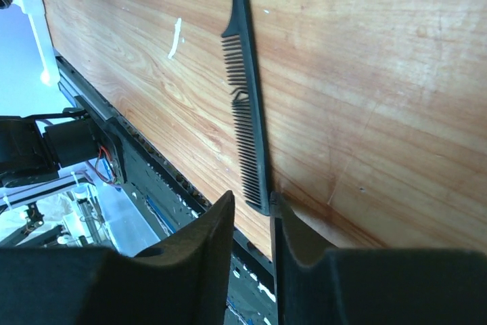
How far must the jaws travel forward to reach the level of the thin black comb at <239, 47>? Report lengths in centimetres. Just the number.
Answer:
4
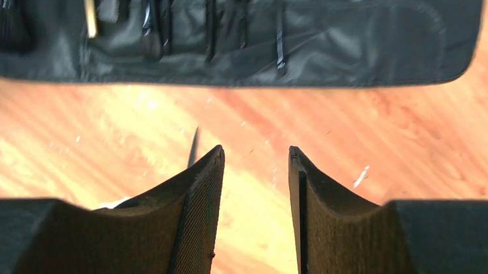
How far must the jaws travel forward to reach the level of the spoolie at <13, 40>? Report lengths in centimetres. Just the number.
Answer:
12
